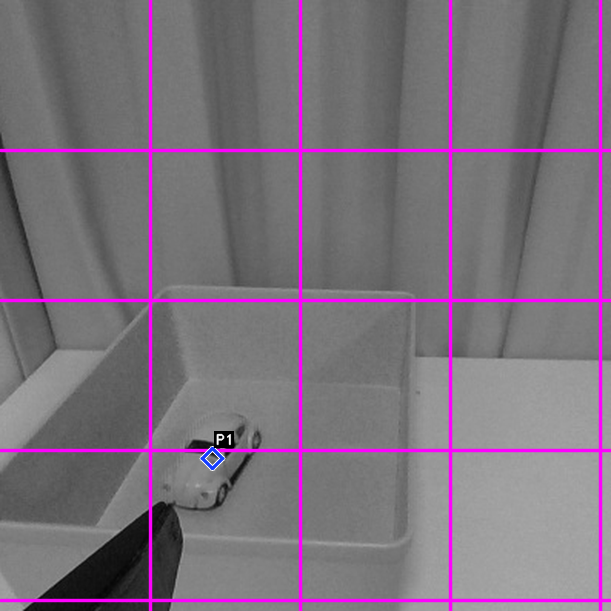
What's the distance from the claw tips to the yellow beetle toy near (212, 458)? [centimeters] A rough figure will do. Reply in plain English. My estimate: 36 cm.
